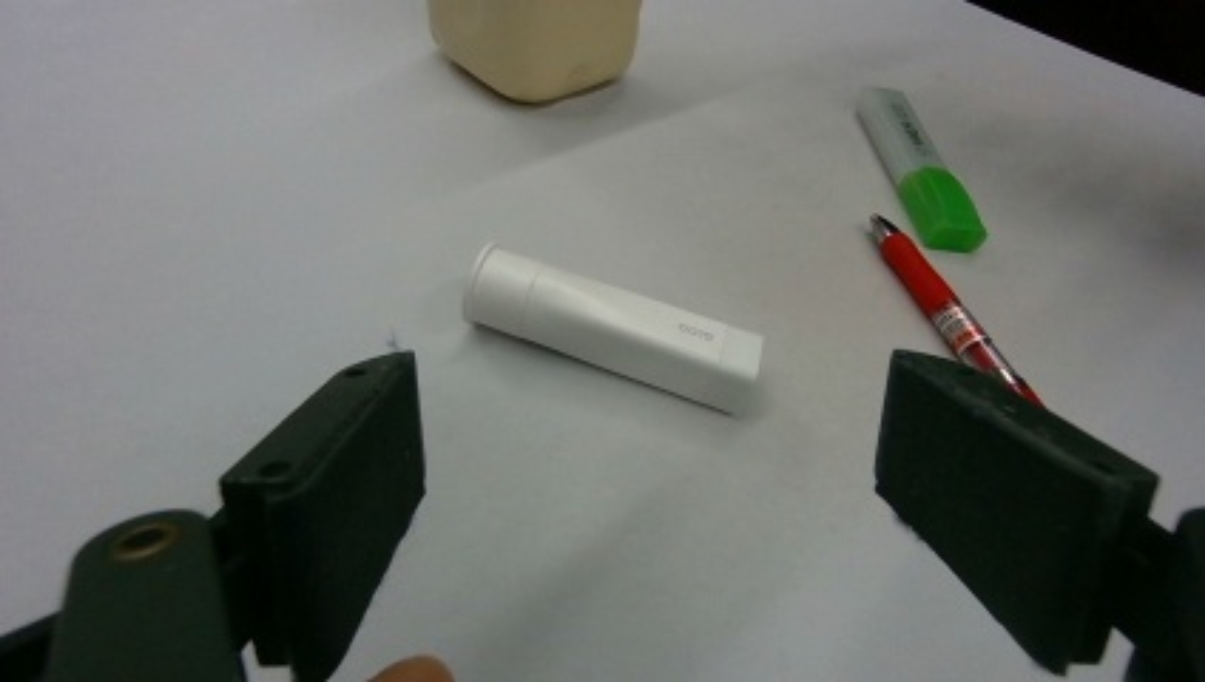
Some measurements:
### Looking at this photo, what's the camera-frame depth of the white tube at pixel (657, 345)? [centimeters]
17.9 cm

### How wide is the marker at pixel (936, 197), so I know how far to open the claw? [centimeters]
2.2 cm

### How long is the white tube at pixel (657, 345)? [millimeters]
88 mm

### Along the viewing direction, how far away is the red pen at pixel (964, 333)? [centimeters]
21.5 cm

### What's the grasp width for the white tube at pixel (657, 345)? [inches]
0.9 in

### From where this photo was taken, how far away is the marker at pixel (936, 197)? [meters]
0.263 m

